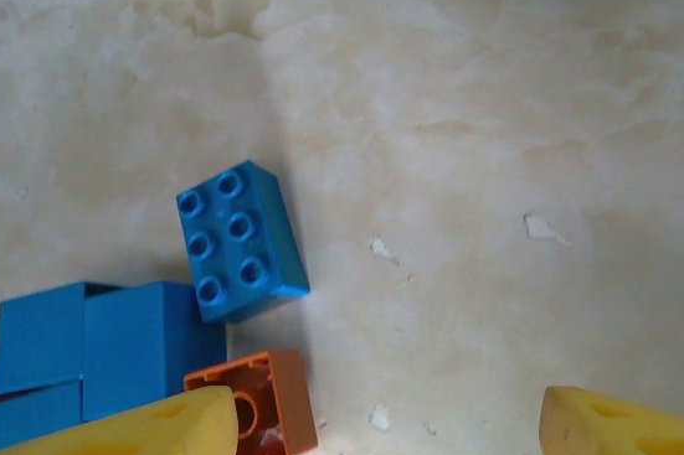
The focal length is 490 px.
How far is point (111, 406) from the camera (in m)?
0.147
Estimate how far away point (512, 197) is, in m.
0.157
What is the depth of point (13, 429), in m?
0.157
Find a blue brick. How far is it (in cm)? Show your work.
Pixel: (241, 241)
Opposite edges: (217, 175), (259, 311)
Apparent size = √((259 − 217)² + (311 − 175)²) = 142 px
Physical size ≈ 4.8 cm
Distance from the camera = focal length × physical size / apparent size = 490 × 4.8 / 142 = 16.6 cm
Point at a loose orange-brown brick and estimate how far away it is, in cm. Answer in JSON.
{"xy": [270, 402], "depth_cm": 14.5}
